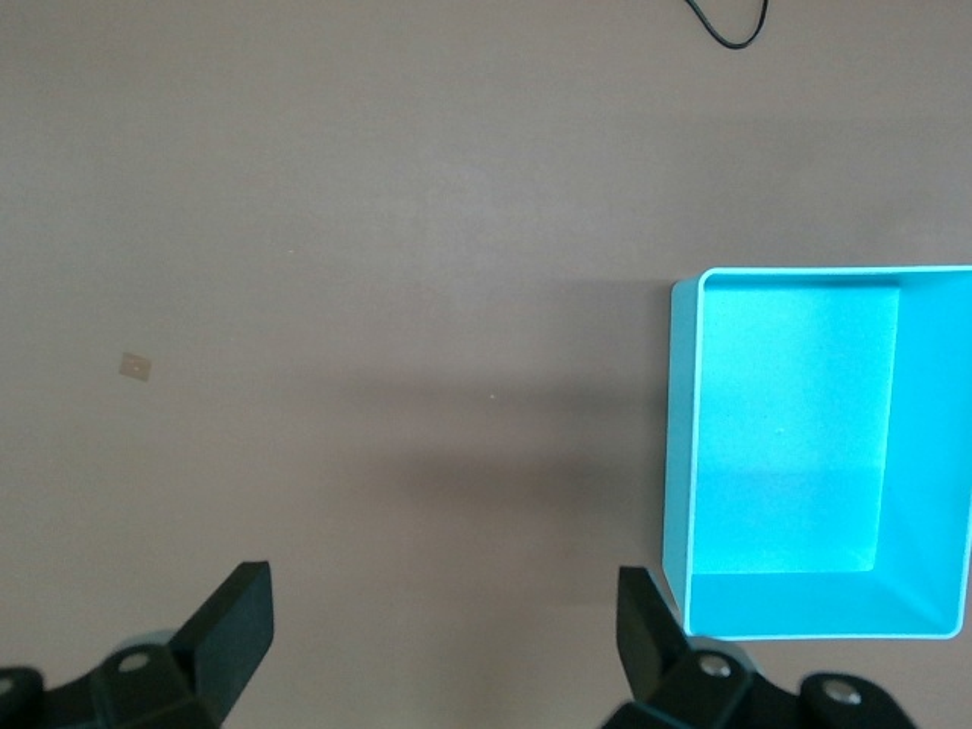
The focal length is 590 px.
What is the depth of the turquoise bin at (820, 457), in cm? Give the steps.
Real size ≈ 33.4 cm
Edge pixels: (817, 269), (817, 638)
Size in the image = 638 - 269 = 369 px
Depth = focal length · real size / size in the image = 590 · 33.4 / 369 = 53.4 cm
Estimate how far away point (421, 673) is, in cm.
62.1
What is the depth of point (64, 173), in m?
0.553
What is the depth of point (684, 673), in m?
0.103
